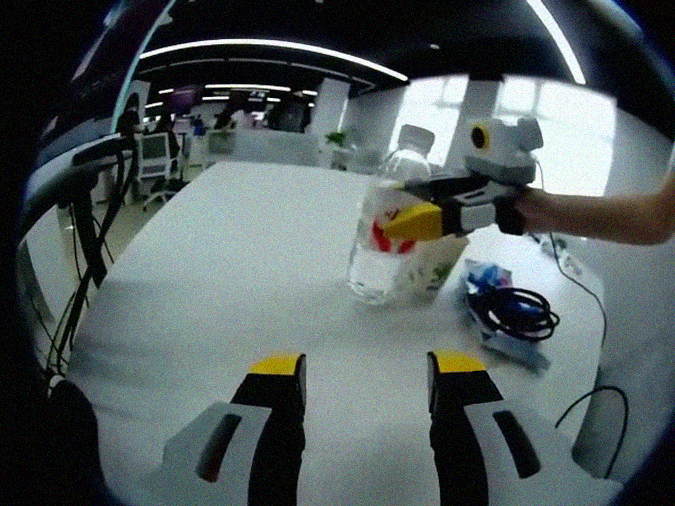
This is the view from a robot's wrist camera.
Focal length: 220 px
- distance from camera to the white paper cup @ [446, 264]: 232 mm
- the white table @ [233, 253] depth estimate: 246 mm
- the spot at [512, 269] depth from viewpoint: 439 mm
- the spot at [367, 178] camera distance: 963 mm
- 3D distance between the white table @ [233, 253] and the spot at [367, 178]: 825 mm
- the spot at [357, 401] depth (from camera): 133 mm
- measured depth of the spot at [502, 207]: 165 mm
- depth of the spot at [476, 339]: 211 mm
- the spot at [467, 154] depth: 204 mm
